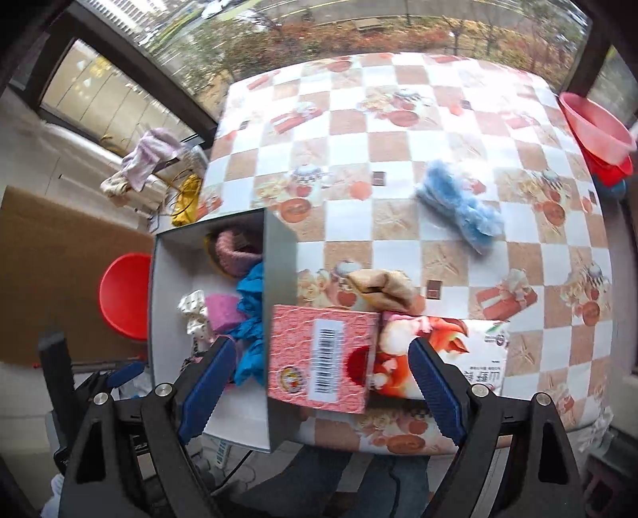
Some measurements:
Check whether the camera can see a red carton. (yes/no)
yes
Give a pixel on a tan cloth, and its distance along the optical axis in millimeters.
(382, 287), 254 mm
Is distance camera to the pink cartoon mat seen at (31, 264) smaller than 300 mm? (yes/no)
This image doesn't seem to have a pink cartoon mat in it.
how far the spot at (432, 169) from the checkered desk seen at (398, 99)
The distance from the spot at (432, 169) to the checkered desk seen at (398, 99) is 199 mm.
